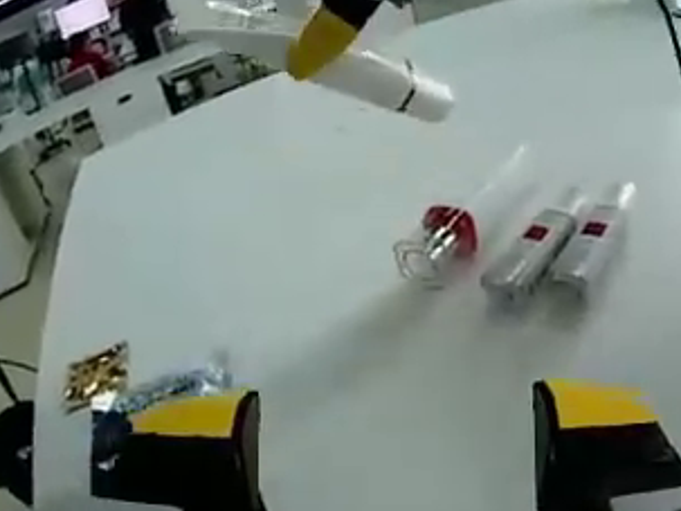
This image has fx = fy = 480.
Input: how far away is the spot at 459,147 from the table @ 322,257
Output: approximately 21.4 centimeters
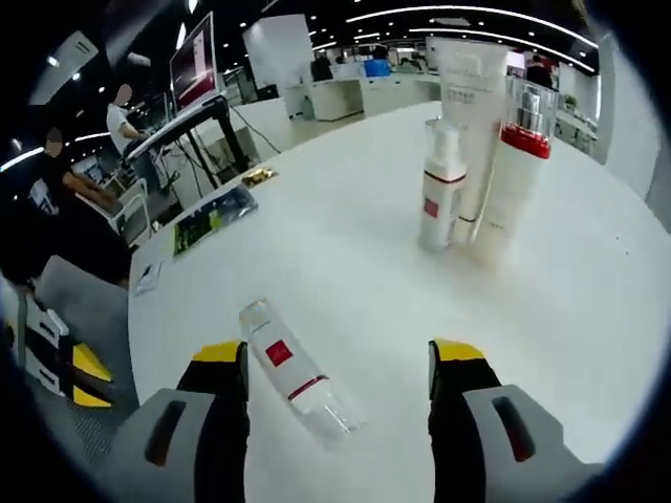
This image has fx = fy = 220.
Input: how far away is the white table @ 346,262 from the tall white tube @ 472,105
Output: approximately 17.7 centimeters
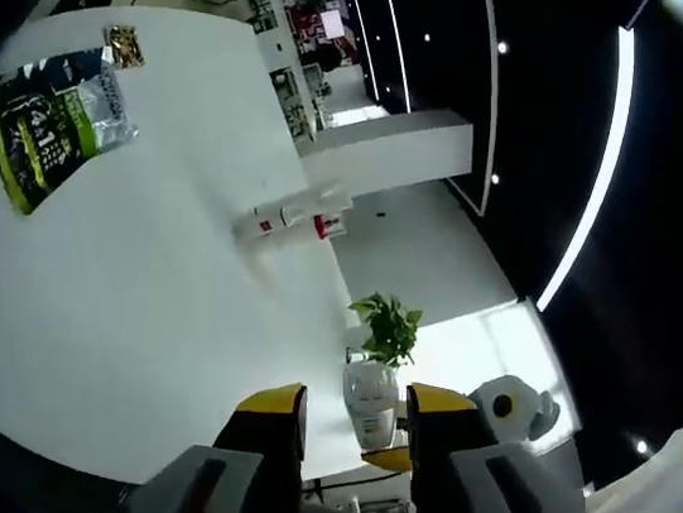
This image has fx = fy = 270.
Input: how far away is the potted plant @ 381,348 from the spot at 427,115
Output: approximately 289.8 centimeters
